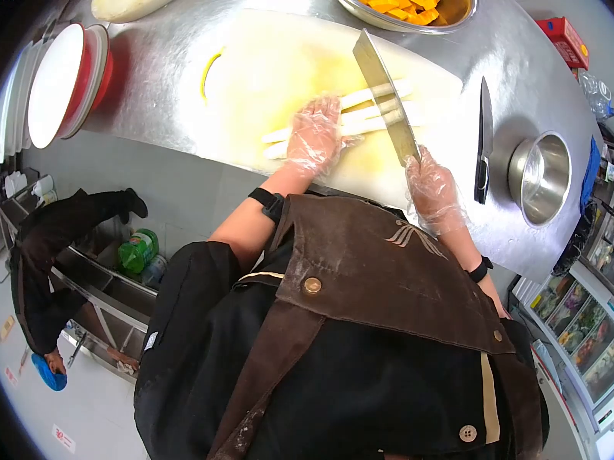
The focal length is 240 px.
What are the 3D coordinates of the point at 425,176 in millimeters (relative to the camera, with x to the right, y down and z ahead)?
(156, -73, 280)

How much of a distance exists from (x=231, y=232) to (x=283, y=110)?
24.2 cm

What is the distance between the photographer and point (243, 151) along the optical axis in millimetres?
426

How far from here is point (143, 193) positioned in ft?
4.072

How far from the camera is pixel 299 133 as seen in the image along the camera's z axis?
0.358 meters

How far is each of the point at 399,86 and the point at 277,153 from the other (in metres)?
0.261

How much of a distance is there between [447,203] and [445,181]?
0.032m

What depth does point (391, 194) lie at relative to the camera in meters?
0.445

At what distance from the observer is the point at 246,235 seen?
309 millimetres

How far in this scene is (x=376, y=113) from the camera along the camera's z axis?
37.4cm

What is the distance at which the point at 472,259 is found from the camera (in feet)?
0.871

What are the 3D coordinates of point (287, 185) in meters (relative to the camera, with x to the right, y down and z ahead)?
(-0.029, -0.066, 0.345)

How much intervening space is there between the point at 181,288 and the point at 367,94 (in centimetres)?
40.2

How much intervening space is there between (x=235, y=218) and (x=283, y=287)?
0.605ft

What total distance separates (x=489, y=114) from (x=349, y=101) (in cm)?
34.2

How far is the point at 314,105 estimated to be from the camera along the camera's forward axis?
352 mm

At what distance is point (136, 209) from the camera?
4.215 feet

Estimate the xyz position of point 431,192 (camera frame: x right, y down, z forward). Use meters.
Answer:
(0.160, -0.051, 0.272)
